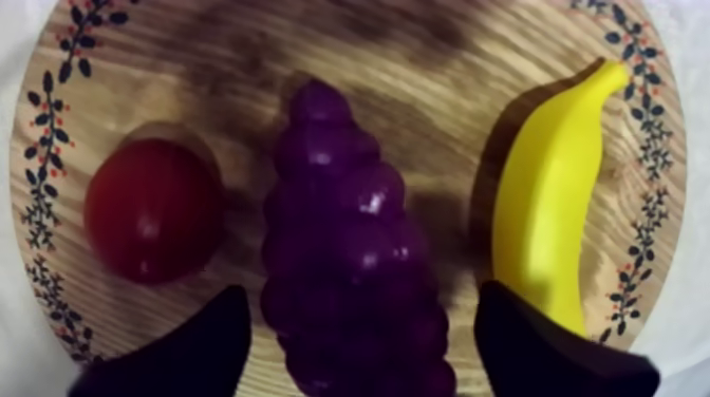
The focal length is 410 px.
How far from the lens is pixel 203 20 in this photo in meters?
0.129

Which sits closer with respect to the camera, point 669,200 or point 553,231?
point 553,231

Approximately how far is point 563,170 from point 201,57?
0.435 ft

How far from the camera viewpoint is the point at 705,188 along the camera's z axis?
16.7 cm

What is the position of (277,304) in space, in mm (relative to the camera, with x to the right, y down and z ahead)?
(-21, 28, 110)

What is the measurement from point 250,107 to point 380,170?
61mm

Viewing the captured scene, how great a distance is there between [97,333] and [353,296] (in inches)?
5.76

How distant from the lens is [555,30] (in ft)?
0.434

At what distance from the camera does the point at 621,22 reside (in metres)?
0.128

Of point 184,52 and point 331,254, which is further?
point 184,52

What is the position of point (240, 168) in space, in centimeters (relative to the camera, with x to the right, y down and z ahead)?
(-4.3, -1.3, 15.0)

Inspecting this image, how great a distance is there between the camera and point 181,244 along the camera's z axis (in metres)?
0.115

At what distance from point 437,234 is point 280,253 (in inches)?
2.94

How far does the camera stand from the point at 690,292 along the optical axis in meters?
0.190

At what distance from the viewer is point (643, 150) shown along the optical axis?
5.77 inches

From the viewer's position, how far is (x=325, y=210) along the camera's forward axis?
0.356 ft

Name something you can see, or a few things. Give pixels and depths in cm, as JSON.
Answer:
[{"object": "banana", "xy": [550, 202], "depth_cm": 12.5}, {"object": "small red fruit", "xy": [152, 211], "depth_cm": 10.9}]

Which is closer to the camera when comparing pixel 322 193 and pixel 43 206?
pixel 322 193
